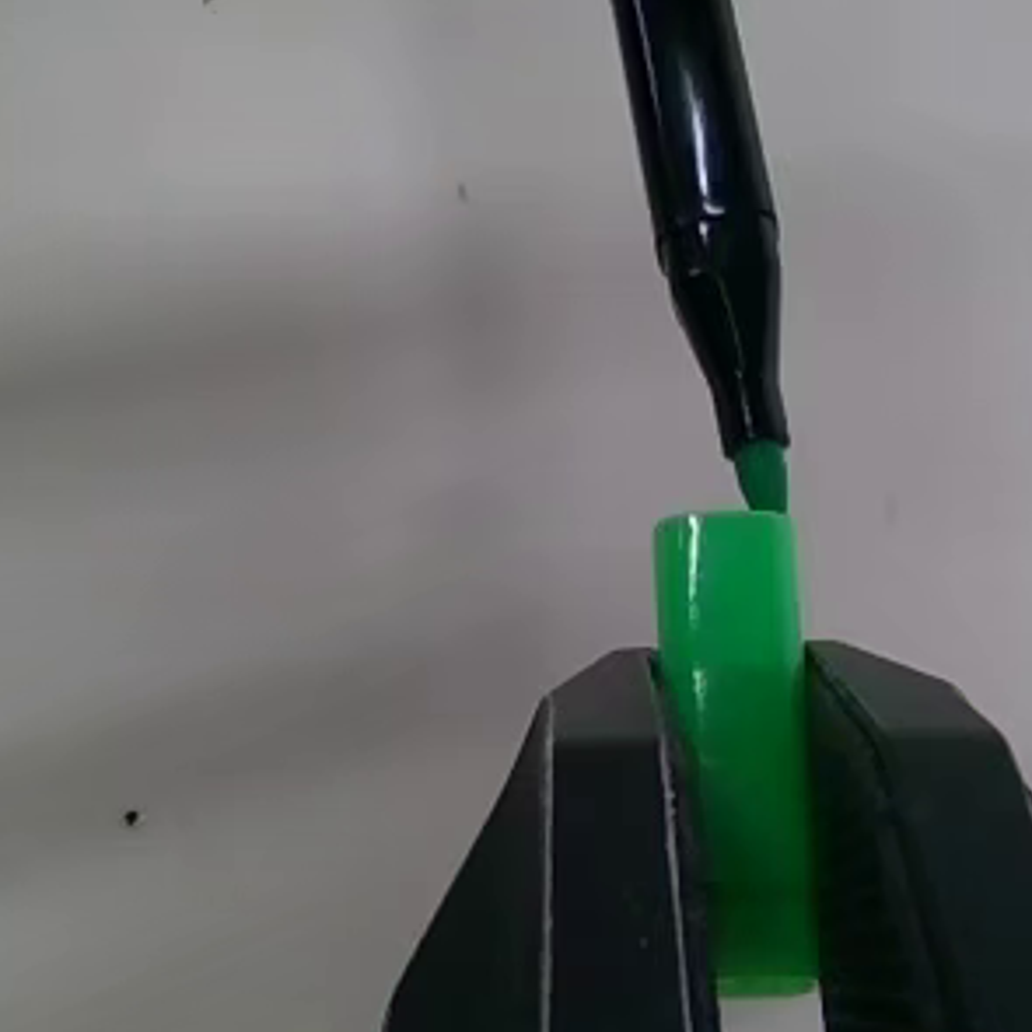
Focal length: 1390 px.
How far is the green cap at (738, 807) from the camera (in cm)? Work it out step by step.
Physical size ≈ 3.3 cm
Edge pixels: (723, 513), (749, 995)
Apparent size = √((749 − 723)² + (995 − 513)²) = 483 px
Distance = focal length × physical size / apparent size = 1390 × 3.3 / 483 = 9.5 cm
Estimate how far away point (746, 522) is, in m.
0.100
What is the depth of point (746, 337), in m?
0.116
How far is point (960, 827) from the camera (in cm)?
7.1
